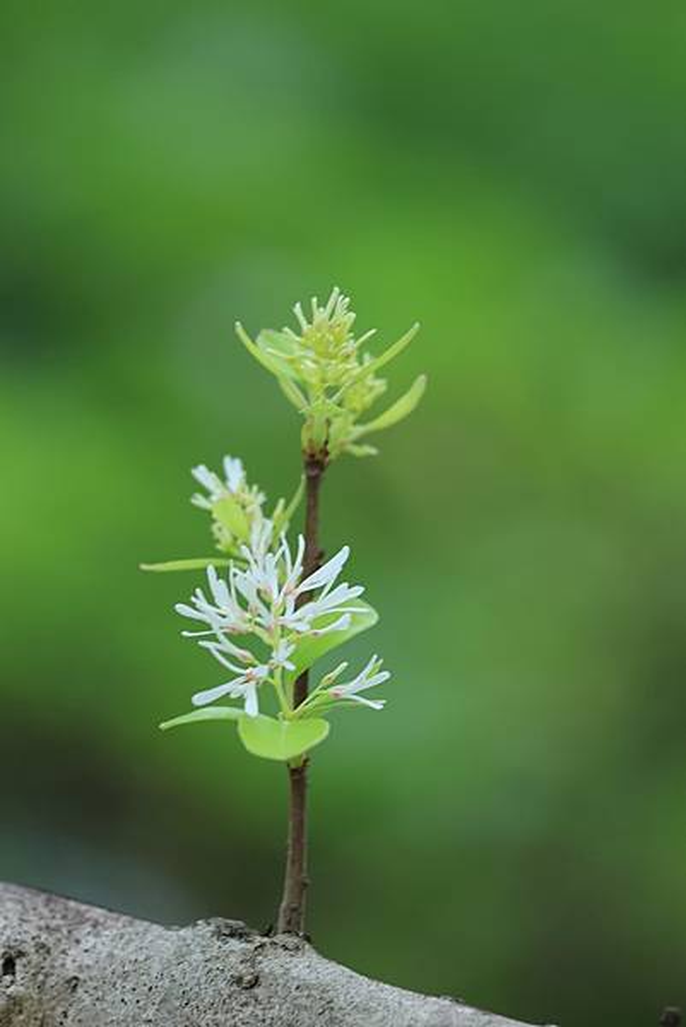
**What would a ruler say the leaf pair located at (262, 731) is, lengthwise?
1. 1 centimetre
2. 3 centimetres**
2

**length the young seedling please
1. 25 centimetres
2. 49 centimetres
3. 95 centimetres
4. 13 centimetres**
4

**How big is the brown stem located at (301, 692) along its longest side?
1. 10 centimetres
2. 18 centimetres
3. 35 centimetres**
1

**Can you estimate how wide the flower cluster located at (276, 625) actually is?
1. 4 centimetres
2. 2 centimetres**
1

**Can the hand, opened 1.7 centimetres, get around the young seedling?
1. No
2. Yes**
1

